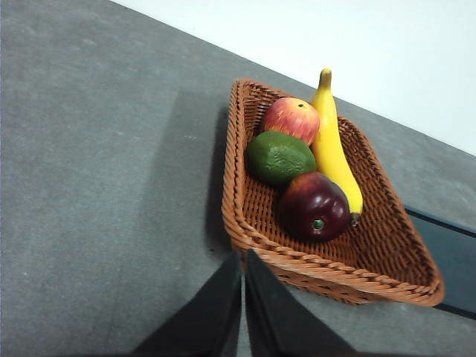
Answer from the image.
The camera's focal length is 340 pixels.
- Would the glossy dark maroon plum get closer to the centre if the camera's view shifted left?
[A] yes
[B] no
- B
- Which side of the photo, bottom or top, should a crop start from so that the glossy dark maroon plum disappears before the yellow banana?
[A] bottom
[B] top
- A
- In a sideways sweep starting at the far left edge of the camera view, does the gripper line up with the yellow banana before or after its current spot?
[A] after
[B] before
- A
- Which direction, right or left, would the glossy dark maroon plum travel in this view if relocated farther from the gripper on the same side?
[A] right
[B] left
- A
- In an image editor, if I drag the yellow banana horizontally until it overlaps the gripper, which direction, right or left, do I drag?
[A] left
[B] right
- A
